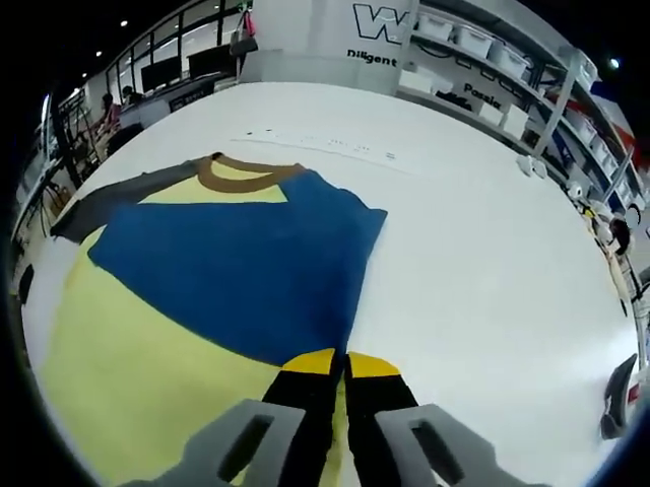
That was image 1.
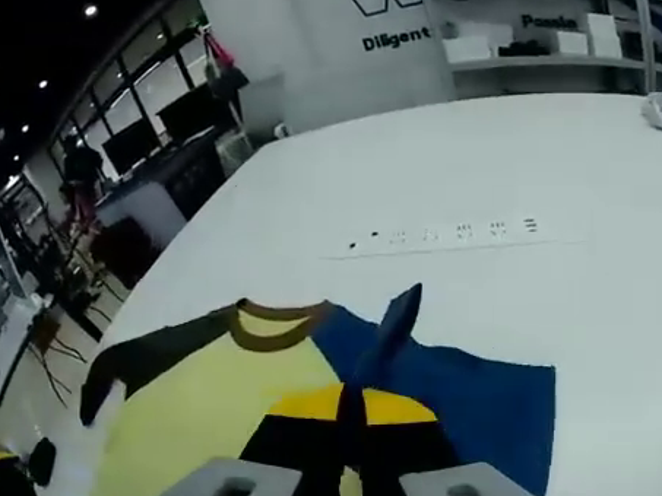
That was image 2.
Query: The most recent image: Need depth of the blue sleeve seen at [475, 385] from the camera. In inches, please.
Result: Depth: 8.0 inches.
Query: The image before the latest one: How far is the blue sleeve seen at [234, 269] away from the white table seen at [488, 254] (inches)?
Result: approx 9.6 inches
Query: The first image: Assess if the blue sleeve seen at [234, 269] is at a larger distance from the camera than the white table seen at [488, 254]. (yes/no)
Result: no
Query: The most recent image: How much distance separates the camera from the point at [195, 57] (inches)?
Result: Roughly 108.5 inches from the viewpoint.
